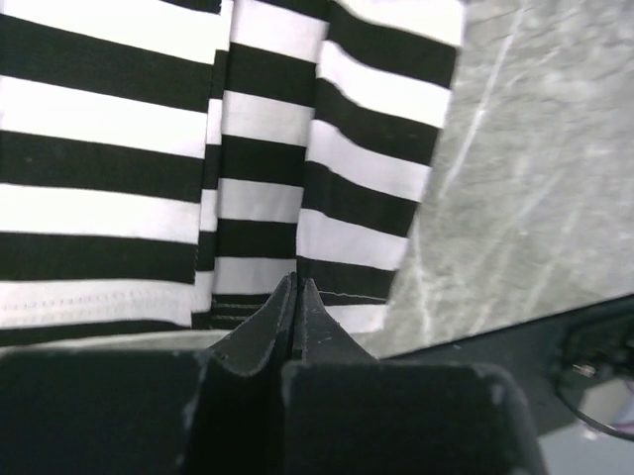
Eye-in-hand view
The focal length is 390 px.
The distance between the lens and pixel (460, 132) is 226 mm.
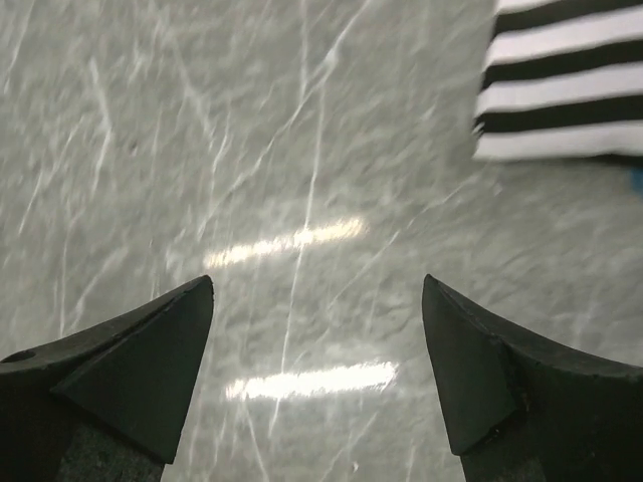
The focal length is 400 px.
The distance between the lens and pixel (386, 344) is 334 mm.
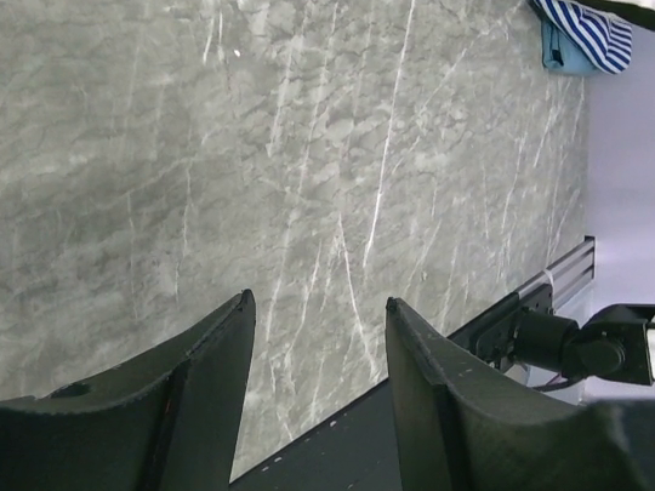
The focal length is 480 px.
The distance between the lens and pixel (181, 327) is 261 mm.
